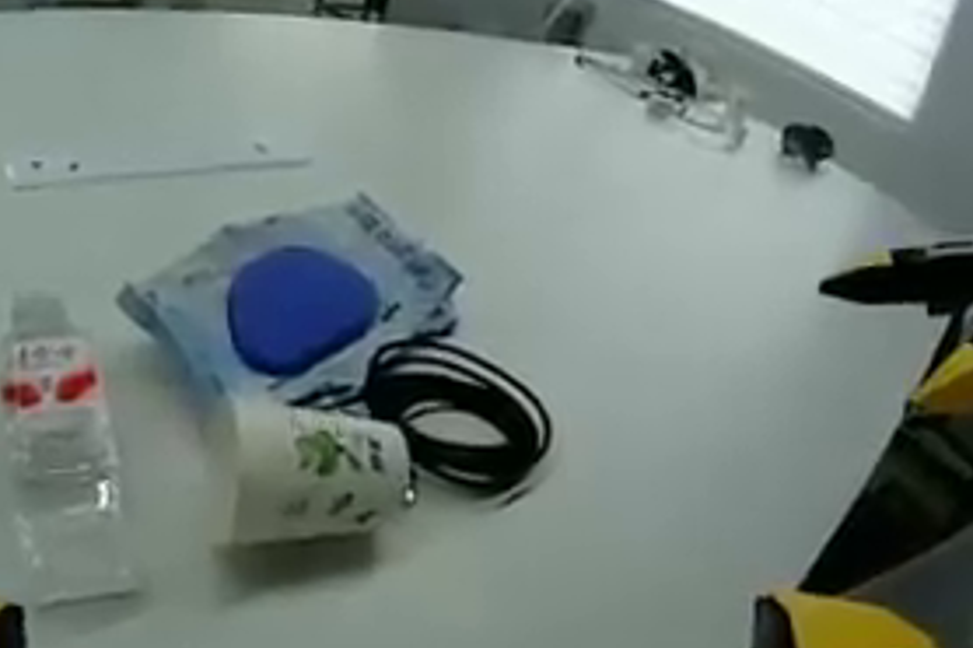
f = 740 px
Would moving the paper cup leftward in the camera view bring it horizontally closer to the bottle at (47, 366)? Yes
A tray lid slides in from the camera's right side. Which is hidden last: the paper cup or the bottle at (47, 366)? The bottle
